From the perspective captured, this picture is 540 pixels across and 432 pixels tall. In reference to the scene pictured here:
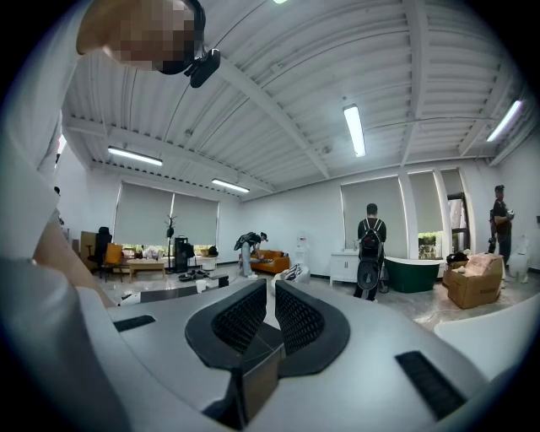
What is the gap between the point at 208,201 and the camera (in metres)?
4.316

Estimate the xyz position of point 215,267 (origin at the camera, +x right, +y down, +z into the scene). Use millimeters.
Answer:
(-1890, 1680, 3817)

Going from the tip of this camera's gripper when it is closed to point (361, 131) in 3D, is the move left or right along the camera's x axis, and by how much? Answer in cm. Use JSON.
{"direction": "right", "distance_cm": 120.7}

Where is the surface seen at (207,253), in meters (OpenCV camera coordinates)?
(-2.251, 1.297, 4.031)

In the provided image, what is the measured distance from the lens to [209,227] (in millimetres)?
4269

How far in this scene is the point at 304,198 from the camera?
12.089ft

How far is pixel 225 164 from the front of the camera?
2796 mm

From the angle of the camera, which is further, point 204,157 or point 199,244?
point 199,244

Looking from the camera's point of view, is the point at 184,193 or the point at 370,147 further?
the point at 184,193

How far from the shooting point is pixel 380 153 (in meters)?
2.110

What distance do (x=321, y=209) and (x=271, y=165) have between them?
1.777 meters

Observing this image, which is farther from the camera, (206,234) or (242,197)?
(242,197)

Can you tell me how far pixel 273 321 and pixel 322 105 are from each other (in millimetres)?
2934

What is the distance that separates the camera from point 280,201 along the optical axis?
4.147 m

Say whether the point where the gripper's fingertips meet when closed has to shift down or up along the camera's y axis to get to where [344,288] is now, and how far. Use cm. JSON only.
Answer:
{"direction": "down", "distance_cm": 144.6}

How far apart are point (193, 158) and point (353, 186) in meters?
3.820

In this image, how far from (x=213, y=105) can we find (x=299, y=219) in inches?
129.33

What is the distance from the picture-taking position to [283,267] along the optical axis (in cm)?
345.5

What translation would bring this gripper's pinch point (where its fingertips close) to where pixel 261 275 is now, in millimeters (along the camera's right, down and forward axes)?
(-314, 1572, 3172)

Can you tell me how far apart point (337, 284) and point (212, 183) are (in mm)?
4510

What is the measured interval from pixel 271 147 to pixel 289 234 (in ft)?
8.205

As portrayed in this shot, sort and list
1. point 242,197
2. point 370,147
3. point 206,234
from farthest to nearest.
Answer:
point 242,197
point 206,234
point 370,147

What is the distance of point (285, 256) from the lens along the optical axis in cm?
366.8

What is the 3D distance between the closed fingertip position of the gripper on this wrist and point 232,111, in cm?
207.5

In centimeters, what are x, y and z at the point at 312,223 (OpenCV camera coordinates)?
(110.8, 19.5, 344.5)

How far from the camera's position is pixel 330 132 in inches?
71.30

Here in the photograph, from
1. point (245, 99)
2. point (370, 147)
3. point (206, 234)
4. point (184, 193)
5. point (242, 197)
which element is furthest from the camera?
point (242, 197)
